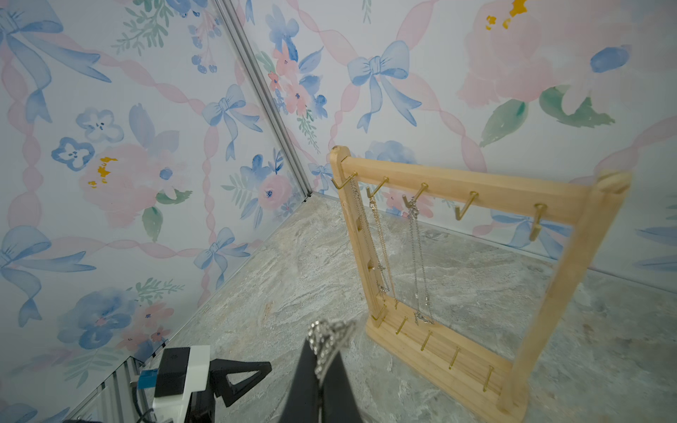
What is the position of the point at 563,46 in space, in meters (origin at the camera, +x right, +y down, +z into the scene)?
(0.312, -0.199, 0.307)

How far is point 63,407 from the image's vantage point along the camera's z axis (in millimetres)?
580

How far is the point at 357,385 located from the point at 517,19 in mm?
581

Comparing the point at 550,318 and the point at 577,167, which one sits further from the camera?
the point at 577,167

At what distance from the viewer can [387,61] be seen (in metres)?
0.461

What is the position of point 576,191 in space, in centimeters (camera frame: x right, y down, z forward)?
(15.9, -1.2, 14.9)

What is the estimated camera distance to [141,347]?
674 millimetres

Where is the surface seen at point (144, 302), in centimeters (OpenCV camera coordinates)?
(-49.3, 23.4, 65.5)

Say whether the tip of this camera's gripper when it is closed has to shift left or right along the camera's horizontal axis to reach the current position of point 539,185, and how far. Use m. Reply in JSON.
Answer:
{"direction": "right", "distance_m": 0.147}

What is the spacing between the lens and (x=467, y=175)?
19.4 centimetres

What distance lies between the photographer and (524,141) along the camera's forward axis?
1.296 ft

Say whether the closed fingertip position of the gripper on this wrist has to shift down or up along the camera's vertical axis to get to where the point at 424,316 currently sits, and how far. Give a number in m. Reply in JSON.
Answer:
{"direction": "down", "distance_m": 0.106}

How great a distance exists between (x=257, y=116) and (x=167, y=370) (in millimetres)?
692

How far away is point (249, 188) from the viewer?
2.639 ft

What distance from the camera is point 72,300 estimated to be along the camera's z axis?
544 mm

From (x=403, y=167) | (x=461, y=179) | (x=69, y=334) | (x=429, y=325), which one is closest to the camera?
(x=461, y=179)

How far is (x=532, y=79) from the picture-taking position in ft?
1.129

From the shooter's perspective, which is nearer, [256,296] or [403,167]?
[403,167]

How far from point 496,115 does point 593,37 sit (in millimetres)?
125

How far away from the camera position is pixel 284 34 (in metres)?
0.579

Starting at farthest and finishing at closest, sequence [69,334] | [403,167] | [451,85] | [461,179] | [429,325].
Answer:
[69,334] > [451,85] > [429,325] > [403,167] > [461,179]

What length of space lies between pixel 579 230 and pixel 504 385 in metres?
0.259

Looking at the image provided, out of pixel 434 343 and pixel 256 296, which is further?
pixel 256 296

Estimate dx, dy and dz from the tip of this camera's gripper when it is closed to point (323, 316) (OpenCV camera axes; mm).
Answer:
(0, 175, 450)

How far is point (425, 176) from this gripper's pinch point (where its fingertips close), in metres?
0.168

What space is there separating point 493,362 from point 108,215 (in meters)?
0.787

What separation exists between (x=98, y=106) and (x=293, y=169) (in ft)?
1.770
